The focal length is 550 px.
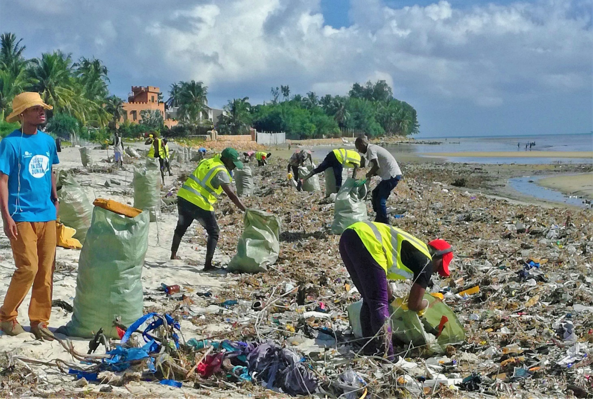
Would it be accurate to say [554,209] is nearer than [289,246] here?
No

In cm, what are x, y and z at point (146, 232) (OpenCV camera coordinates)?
(-104, 23, 385)

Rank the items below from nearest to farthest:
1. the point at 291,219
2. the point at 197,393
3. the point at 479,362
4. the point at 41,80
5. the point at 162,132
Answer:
the point at 197,393
the point at 479,362
the point at 291,219
the point at 41,80
the point at 162,132

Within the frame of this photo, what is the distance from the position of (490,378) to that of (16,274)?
10.1 ft

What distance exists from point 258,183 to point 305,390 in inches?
511

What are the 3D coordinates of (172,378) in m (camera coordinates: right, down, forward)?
(-0.70, 1.01, 3.13)

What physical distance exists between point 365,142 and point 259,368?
17.2 ft

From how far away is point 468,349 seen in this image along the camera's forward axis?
13.0 ft

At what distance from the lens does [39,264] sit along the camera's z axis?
3.67 metres

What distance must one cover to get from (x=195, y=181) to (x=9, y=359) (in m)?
3.28

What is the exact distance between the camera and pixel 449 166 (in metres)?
30.8

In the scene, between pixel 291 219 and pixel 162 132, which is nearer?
pixel 291 219

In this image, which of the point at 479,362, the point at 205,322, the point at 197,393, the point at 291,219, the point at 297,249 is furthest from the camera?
the point at 291,219

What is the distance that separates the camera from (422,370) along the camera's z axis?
3598 mm

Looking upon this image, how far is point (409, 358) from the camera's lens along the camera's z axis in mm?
3766

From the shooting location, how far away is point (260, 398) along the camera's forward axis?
3.00 meters

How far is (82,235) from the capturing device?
695cm

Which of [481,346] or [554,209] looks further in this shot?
[554,209]

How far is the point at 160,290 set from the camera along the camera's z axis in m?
5.40

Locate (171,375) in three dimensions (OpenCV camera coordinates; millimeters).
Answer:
(-711, 998, 3139)

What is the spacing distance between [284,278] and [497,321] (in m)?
2.38

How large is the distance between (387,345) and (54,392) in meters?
1.92

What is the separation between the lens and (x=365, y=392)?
308 centimetres
